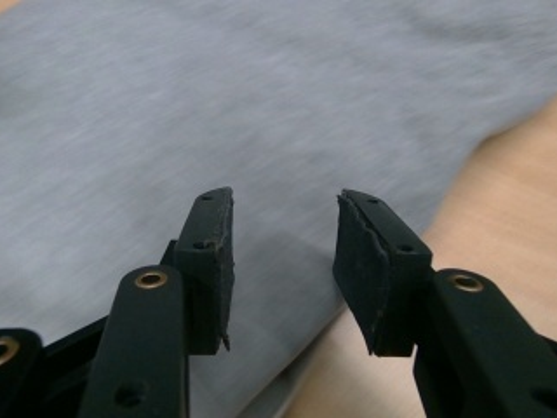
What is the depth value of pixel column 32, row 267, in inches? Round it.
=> approximately 4 in
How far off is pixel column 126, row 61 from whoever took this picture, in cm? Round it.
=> approximately 17 cm
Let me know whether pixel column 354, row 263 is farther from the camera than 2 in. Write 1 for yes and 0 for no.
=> 1
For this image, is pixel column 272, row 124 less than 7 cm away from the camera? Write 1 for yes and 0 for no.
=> 0
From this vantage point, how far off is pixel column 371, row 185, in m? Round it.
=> approximately 0.13 m
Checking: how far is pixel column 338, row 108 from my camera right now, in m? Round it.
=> approximately 0.16 m
